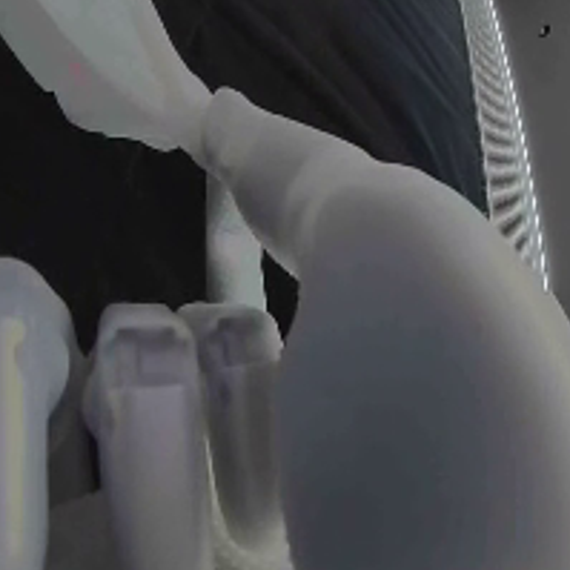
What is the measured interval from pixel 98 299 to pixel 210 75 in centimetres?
46.5

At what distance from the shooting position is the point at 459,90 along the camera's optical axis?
1.691 meters

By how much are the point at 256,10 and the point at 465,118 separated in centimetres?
119.5

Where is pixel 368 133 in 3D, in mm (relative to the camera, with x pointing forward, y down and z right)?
(1124, -373, 254)

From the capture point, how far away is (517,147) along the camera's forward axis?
155.7 centimetres

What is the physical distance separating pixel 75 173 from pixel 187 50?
35.1 centimetres

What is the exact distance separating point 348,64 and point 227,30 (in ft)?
1.495

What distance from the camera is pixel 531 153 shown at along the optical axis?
149.4 cm

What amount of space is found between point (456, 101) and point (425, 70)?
0.271m

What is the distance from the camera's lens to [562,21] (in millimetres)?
1440

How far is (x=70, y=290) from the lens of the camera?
1.754ft

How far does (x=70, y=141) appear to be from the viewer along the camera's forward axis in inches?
22.31

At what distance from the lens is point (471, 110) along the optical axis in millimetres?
1737

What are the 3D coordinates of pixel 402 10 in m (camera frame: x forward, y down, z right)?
(1.488, -0.976, 0.517)

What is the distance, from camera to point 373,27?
1291 mm

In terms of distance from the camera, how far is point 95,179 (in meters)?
0.585

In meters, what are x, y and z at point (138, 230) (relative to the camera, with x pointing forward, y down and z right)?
(0.619, -0.072, -0.245)
